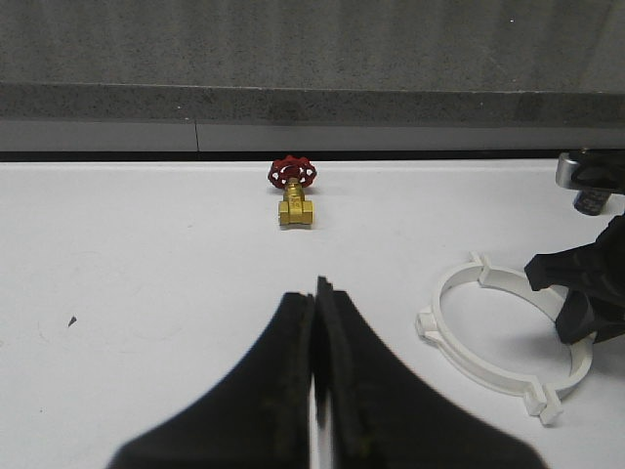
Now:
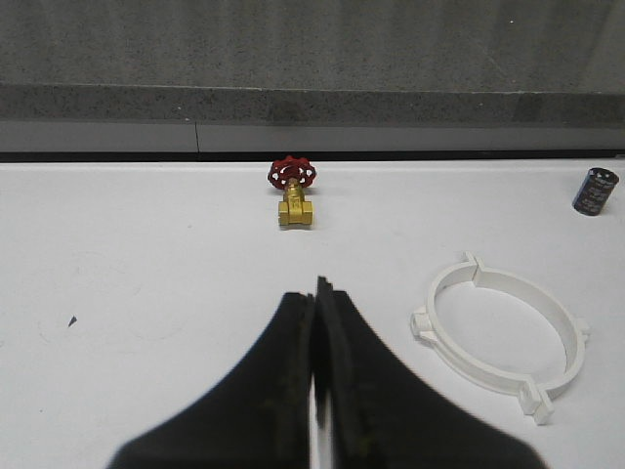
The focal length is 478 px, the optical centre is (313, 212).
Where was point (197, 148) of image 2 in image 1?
[197, 147]
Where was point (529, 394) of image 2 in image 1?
[534, 395]
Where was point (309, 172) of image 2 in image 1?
[309, 171]
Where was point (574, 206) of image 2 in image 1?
[575, 206]
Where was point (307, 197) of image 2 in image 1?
[307, 197]
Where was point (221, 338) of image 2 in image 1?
[220, 338]
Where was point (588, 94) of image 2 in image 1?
[589, 93]
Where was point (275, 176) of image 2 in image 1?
[275, 175]
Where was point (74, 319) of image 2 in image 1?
[74, 319]
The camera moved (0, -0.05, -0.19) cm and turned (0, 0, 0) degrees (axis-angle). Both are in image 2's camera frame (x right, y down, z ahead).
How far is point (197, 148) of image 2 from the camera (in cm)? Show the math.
Match in image 1: (197, 147)
Lens distortion: small
Corrected for the turn = (197, 147) rotated by (0, 0, 0) degrees = (197, 147)
Shift in y = 147 − 148 = -1 px, too small to triangulate
Estimated depth ≈ 57.4 cm
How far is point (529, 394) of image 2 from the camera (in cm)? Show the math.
Match in image 1: (534, 395)
Lens distortion: small
Corrected for the turn = (534, 395) rotated by (0, 0, 0) degrees = (534, 395)
Shift in x = 534 − 529 = 5 px, too small to triangulate
Estimated depth ≈ 34.7 cm
